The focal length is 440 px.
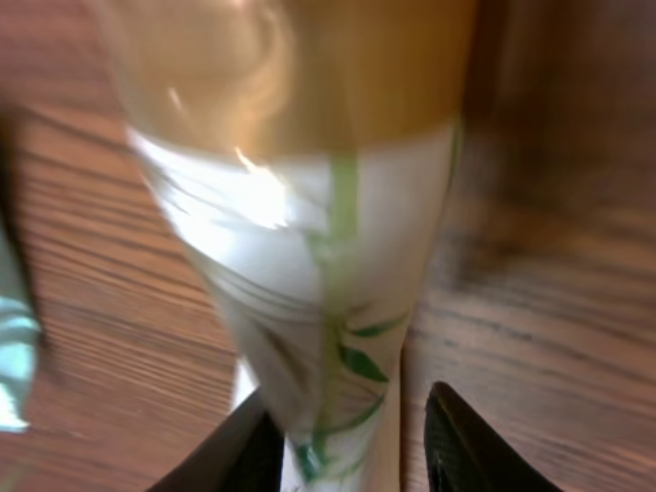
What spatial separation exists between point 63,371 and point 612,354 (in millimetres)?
199

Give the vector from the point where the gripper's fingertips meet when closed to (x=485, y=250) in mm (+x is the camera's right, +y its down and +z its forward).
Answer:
(31, -33, 5)

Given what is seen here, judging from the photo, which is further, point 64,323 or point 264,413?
point 64,323

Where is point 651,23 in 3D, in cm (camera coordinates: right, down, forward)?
(5.4, -3.7, 7.0)

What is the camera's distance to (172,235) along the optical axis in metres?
0.13

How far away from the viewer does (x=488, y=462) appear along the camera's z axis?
6.0 cm

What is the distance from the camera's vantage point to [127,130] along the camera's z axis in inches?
4.53

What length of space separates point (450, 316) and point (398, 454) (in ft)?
0.18

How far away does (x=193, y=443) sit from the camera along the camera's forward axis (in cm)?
18.5

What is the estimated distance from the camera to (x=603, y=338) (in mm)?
101

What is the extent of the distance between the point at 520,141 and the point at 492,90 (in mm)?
11

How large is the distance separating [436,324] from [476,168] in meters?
0.04

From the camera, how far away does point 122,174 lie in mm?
123

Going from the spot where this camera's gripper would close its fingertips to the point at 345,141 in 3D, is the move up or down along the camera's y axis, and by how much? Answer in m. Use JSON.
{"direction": "up", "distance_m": 0.056}

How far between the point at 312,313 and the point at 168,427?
121mm

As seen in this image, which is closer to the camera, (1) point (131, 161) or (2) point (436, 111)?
(2) point (436, 111)

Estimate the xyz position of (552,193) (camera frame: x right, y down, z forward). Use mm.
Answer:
(46, -11, 88)

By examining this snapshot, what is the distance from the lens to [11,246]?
155 millimetres

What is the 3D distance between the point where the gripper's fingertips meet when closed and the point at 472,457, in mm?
37

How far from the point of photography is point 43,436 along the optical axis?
229 mm

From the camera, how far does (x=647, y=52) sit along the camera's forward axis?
7.2 cm

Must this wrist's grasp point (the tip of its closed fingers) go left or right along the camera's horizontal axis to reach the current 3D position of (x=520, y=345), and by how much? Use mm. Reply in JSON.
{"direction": "right", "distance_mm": 43}

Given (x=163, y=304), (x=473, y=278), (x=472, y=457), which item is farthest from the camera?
(x=163, y=304)

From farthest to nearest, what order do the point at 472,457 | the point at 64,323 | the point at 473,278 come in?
the point at 64,323
the point at 473,278
the point at 472,457

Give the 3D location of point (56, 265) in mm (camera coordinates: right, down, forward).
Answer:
(-91, 7, 154)

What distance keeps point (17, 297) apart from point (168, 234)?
0.231 feet

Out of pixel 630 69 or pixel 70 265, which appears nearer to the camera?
pixel 630 69
